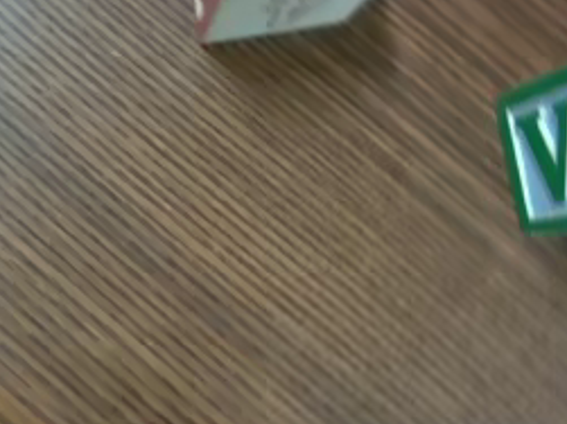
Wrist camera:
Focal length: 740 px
| point <184, 255> distance from viewpoint | 6 inches |
| range to point <339, 12> | 6 inches |
| camera-to-point <224, 82> distance | 6 inches |
| more distant: point <12, 274> or point <527, 413> | point <527, 413> |
| point <190, 400> z distance from camera | 6 inches |
| point <111, 64> z distance from camera | 6 inches |
